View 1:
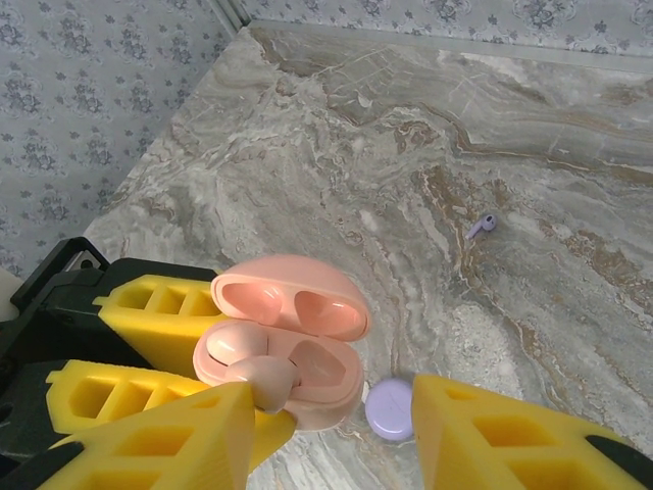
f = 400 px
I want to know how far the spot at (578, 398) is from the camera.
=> ~303mm
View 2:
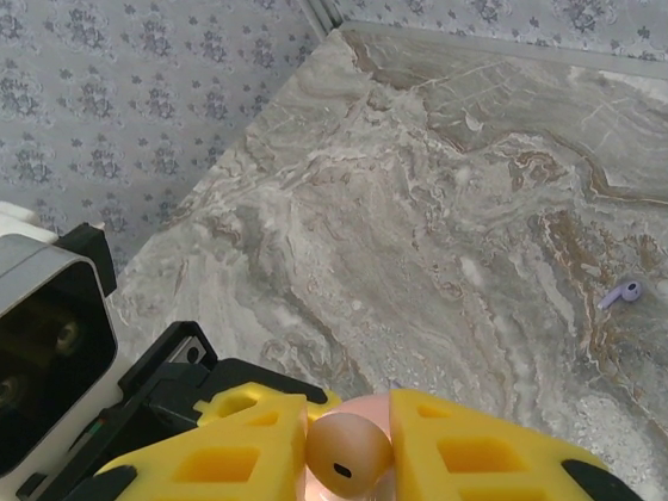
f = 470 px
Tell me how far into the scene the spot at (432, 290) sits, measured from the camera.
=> ~429mm
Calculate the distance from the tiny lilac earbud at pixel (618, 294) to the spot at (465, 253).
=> ~129mm
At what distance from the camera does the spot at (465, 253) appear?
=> ~431mm
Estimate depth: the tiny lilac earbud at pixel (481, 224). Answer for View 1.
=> ~386mm
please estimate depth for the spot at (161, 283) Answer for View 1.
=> ~135mm
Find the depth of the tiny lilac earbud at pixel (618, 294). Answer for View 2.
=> ~348mm
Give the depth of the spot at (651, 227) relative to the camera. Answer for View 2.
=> ~365mm
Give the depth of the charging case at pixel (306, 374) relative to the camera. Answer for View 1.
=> ~110mm
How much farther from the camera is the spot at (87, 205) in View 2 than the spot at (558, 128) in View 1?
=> 256mm
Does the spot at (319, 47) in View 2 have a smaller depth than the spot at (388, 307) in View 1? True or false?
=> false
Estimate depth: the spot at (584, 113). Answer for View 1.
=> ~400mm
